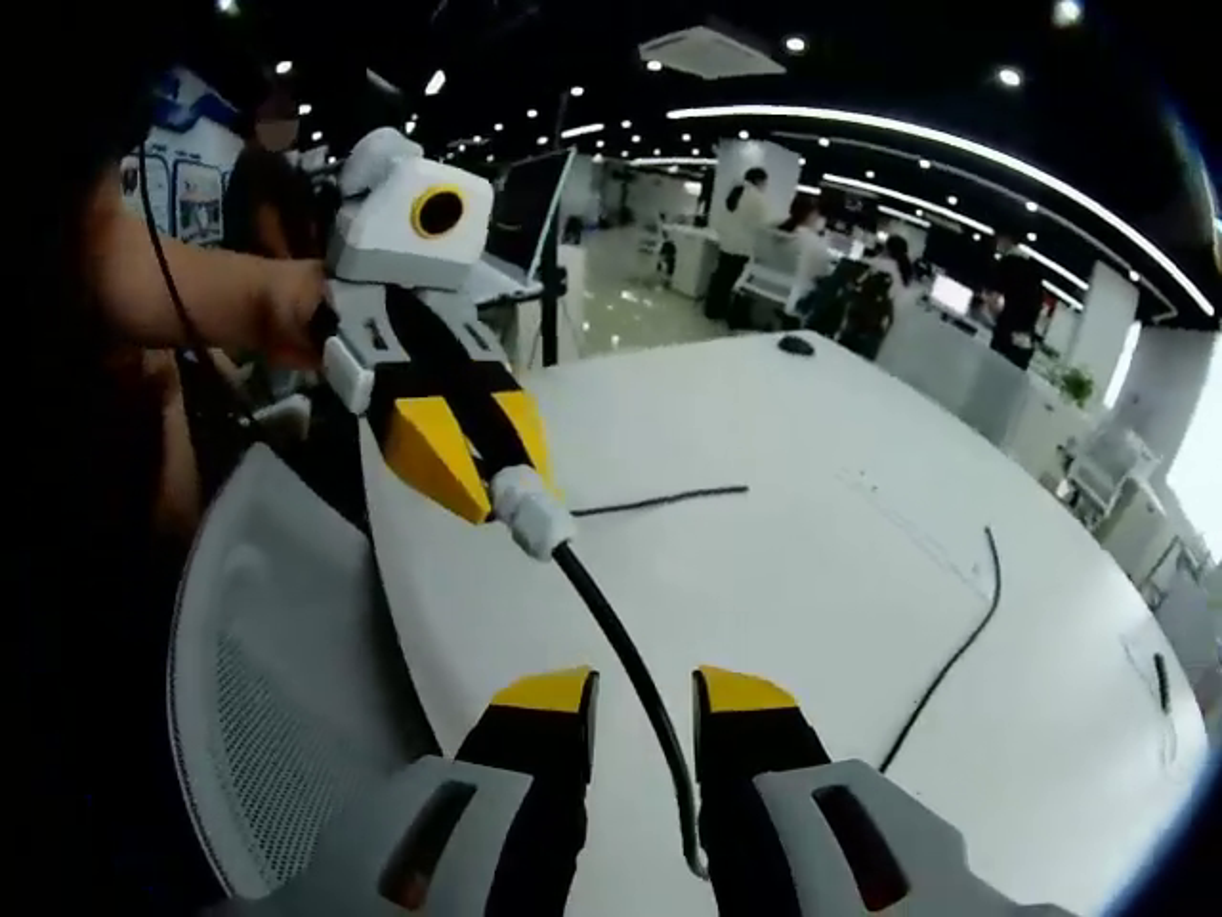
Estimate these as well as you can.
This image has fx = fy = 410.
Planning a pinch grasp: is the small white gland at (x=526, y=514) narrower than the 4 centimeters finger gap?
=> yep
Where along the depth axis is the small white gland at (x=526, y=514), counting from the camera? I need it in centimetres. No need to be exact.
=> 12
